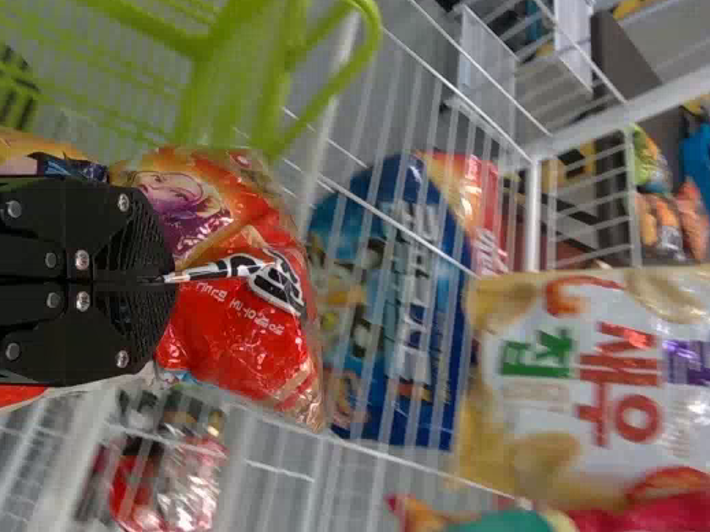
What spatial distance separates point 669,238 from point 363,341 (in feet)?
3.271

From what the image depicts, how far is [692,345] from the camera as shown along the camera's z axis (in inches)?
12.76

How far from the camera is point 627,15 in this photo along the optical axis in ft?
6.661

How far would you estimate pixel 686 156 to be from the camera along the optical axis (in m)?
1.498

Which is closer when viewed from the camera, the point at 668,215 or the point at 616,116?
the point at 616,116

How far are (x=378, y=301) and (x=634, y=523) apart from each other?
243mm

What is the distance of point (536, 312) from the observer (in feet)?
1.270

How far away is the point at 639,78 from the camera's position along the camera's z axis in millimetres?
1452

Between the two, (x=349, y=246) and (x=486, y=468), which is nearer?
(x=486, y=468)

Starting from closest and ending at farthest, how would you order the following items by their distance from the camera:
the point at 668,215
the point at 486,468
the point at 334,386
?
the point at 486,468 < the point at 334,386 < the point at 668,215

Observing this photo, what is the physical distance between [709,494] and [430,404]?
7.53 inches

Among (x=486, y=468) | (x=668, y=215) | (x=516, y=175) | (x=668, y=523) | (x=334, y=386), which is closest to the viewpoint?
(x=668, y=523)

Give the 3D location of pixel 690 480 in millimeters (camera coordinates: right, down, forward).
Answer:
(190, 122, 300)

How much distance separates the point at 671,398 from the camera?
316mm

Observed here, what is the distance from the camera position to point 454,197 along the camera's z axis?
490mm

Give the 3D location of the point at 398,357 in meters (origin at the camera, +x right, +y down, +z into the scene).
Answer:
(0.035, 0.075, 0.437)

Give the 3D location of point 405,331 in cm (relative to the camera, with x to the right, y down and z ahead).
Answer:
(4.2, 5.4, 44.3)

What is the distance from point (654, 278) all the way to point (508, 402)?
0.427ft

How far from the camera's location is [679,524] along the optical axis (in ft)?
0.926

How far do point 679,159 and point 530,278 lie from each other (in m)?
1.330

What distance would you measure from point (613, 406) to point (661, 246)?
963 millimetres

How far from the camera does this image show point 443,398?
0.427 m

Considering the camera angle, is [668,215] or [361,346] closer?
[361,346]
